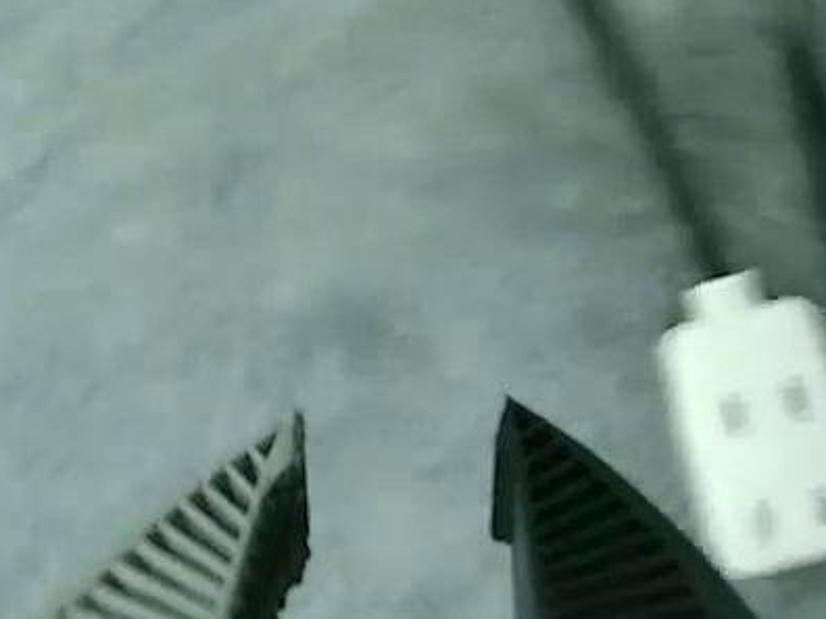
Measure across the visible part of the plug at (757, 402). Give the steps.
True span ≈ 6.0 cm
Edges: (722, 277), (802, 564)
Span in the image = √((802 − 722)² + (564 − 277)²) = 298 px
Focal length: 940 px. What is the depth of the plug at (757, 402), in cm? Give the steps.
Depth = focal length × true span ÷ span in the image = 940 × 6.0 ÷ 298 = 18.9 cm
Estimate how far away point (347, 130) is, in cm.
22.4
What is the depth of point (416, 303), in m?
0.222
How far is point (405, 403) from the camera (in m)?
0.222
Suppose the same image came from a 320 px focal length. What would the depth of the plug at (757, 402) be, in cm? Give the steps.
Depth = focal length × true span ÷ span in the image = 320 × 6.0 ÷ 298 = 6.4 cm
